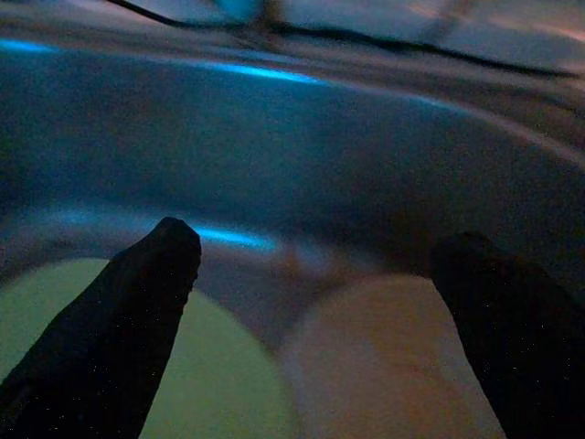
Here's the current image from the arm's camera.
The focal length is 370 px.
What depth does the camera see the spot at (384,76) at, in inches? Approximately 11.3 in.
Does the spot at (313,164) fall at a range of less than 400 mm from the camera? Yes.
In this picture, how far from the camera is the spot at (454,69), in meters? Approximately 0.315 m.
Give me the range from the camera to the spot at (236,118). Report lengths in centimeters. Approximately 28.9 cm.
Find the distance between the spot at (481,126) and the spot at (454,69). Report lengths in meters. Approximately 0.095 m.
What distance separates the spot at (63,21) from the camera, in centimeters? Approximately 30.0 cm.
